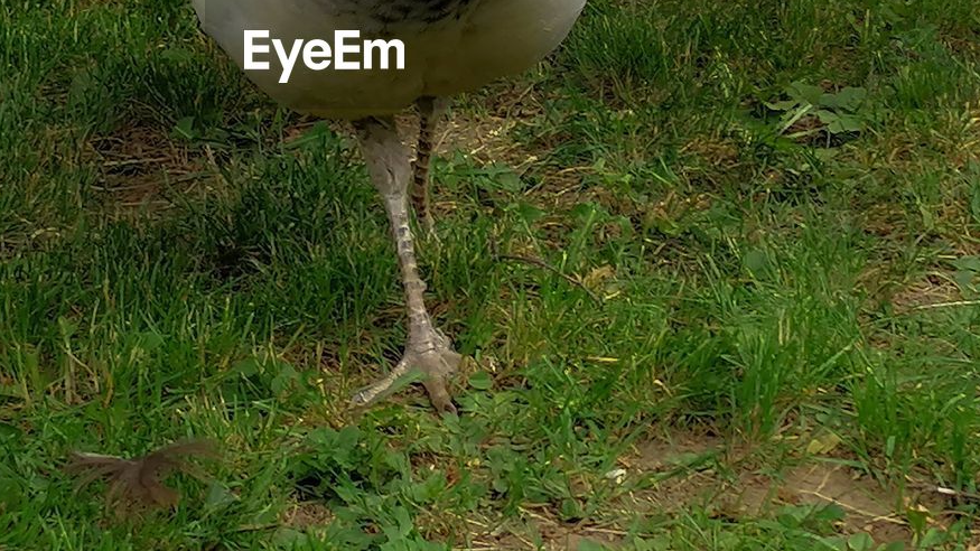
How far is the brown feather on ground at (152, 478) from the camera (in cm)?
289.3
